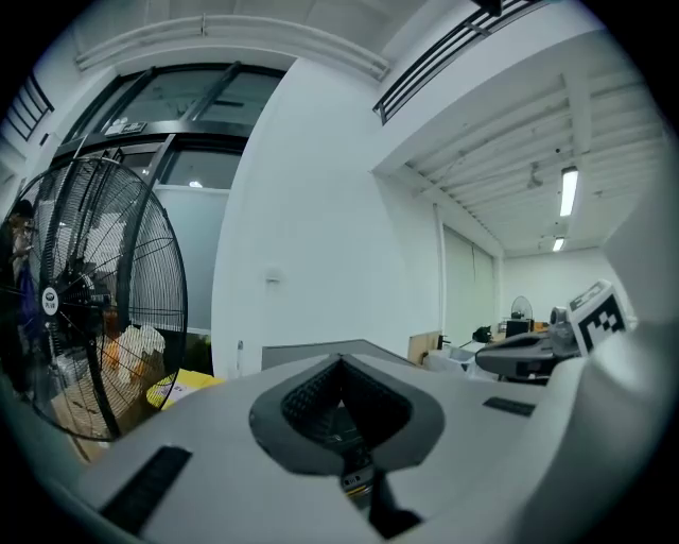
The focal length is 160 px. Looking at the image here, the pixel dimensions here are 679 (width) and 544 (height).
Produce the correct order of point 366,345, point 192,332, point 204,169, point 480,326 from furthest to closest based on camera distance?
point 480,326 > point 204,169 > point 192,332 > point 366,345

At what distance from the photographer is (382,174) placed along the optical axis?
148.5 centimetres

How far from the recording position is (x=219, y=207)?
3.774 feet

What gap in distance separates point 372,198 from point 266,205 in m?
0.953

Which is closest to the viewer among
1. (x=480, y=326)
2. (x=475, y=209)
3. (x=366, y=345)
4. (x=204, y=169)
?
(x=366, y=345)

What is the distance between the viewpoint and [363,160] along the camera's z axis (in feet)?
4.600

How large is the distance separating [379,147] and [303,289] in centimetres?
154.6

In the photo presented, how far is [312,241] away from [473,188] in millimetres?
2367

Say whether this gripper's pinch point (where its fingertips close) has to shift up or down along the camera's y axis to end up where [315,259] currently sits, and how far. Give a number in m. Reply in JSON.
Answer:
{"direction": "up", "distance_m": 0.165}

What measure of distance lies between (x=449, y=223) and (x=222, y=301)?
309.6cm

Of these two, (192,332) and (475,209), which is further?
(475,209)

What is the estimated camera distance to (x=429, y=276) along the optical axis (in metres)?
1.707

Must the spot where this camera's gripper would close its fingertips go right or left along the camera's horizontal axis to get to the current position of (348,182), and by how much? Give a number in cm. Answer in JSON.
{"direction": "right", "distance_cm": 9.7}

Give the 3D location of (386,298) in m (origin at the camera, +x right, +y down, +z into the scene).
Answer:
(0.451, 0.205, 1.400)

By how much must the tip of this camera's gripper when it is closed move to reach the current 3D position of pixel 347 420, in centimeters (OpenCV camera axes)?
(2.2, 34.5, 24.1)

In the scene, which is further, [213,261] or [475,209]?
[475,209]

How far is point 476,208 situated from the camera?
82.61 inches

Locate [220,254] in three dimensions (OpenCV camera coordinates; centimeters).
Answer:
(-72.8, -13.1, 86.9)

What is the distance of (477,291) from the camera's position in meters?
2.761

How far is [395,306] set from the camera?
1441 millimetres

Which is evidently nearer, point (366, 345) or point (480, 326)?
point (366, 345)

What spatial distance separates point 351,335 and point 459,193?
8.051 feet

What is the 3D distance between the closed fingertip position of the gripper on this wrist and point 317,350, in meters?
0.728

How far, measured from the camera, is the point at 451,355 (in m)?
1.569

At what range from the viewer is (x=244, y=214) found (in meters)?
0.947

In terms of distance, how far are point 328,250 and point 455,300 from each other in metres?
2.318

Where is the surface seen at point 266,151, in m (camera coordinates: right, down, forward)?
(-0.547, -0.973, 1.013)
